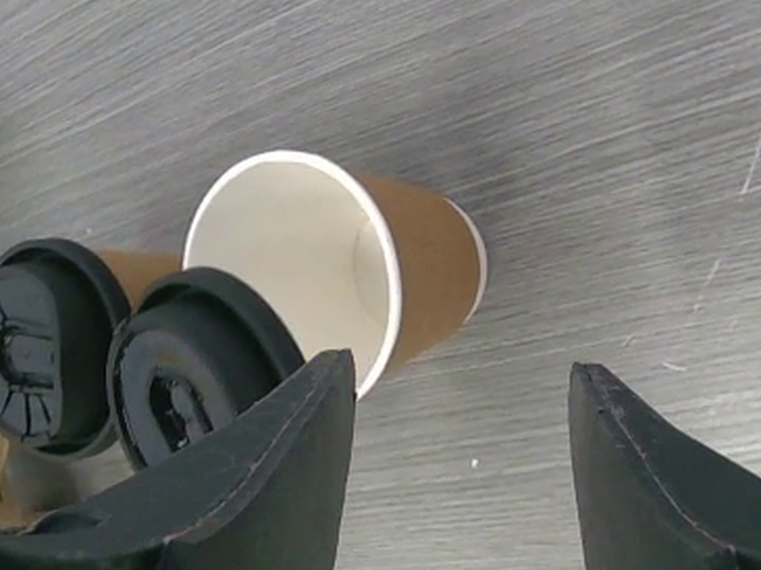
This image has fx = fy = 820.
(1) Which of the black lid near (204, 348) or the cup does not have the other one to its left, from the camera's view?
Solution: the black lid
(2) Someone says the black lid is farther from the camera than the cup. Are they right?
Solution: no
(3) If the black lid is struck on the side facing toward the cup, which way does it get knocked from the camera's view, right or left?
Solution: left
(4) Rotating the picture 90 degrees counterclockwise, which would sit farther right, the black lid or the cup?
Solution: the black lid
(5) If the two were slid sideways, each keeping its distance from the camera, until they overlapped in the picture, which of the cup or the black lid would be on top?
Solution: the black lid
